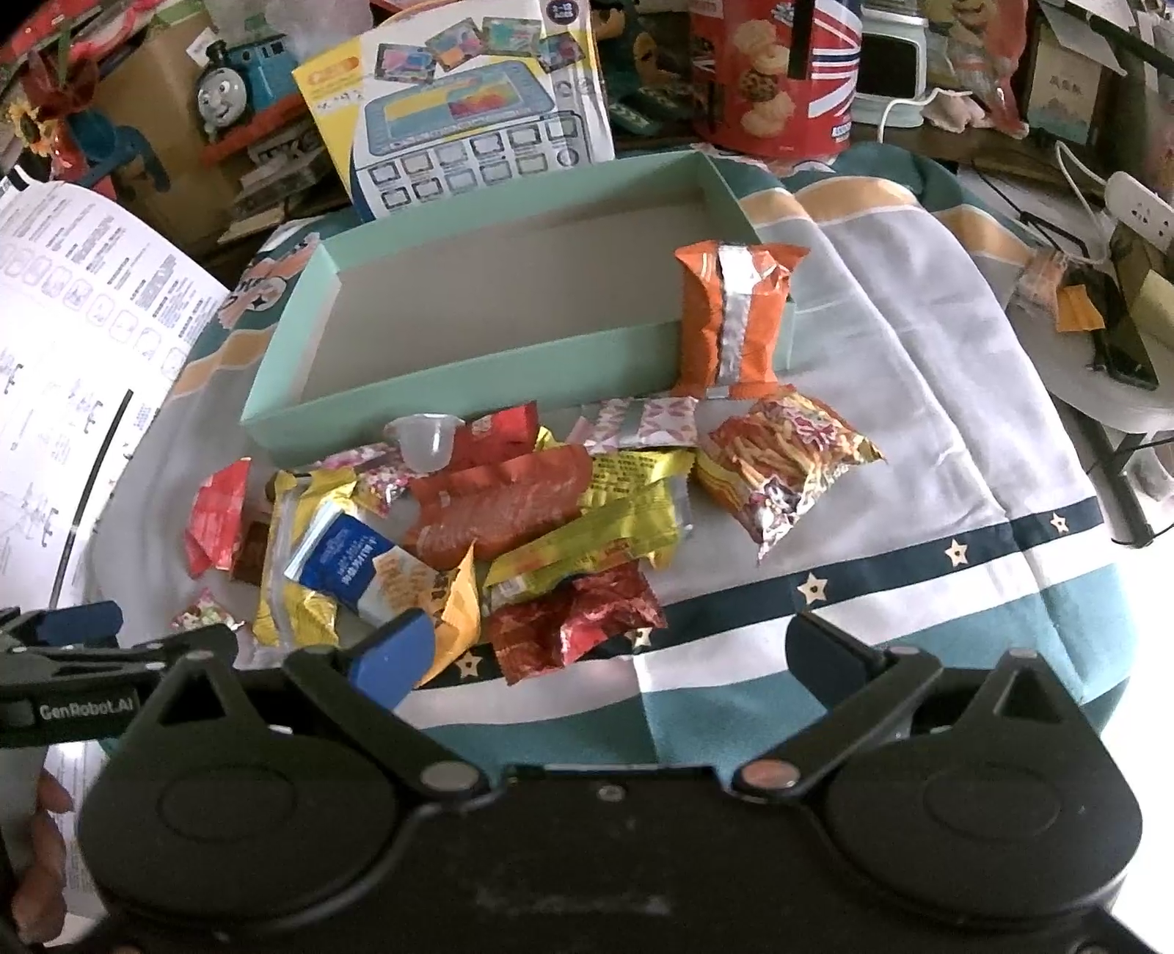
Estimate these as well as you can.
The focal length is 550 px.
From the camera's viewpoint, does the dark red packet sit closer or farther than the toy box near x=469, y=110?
closer
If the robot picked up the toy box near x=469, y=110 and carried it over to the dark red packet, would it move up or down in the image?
down
